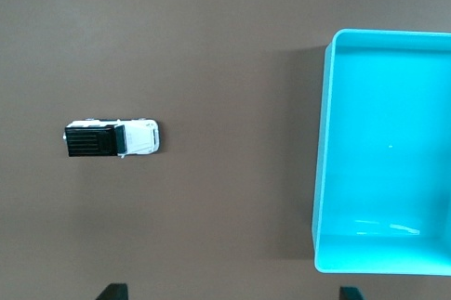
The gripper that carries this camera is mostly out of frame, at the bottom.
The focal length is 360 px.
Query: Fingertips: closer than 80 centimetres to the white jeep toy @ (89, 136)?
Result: Yep.
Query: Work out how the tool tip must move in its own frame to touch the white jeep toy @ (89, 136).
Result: 22.0 centimetres to the left, then 5.6 centimetres up, then 33.7 centimetres forward.
